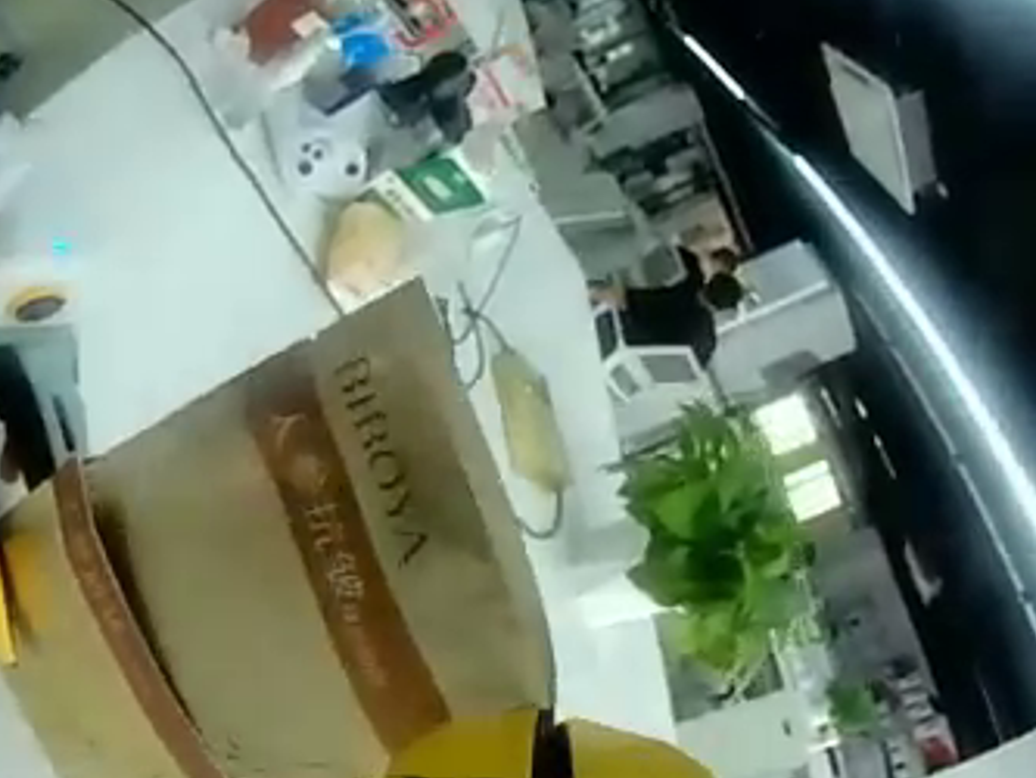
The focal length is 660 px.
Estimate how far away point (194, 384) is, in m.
0.398
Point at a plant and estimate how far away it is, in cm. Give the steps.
Position in the image: (726, 558)
Edge pixels: (649, 593), (783, 497)
Span in the image = √((783 − 649)² + (593 − 497)²) = 165 px
Real span ≈ 20.9 cm
Distance = focal length × real span / span in the image = 660 × 20.9 / 165 = 83.6 cm
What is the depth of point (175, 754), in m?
0.160
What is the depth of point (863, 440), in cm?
557.6
